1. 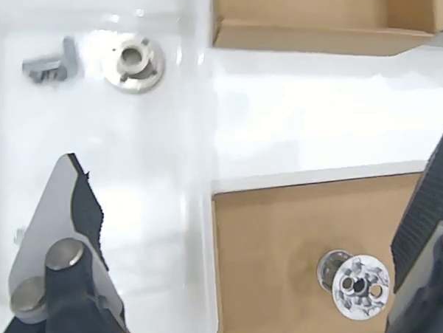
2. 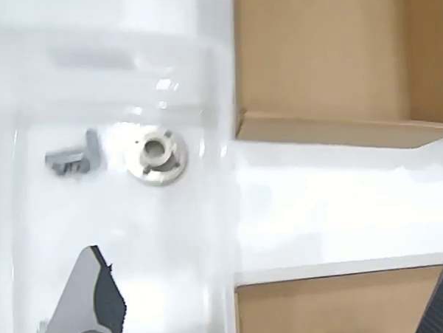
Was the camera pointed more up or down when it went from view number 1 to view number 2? up
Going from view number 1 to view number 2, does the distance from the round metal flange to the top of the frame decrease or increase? increase
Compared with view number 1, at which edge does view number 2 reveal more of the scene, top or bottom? top
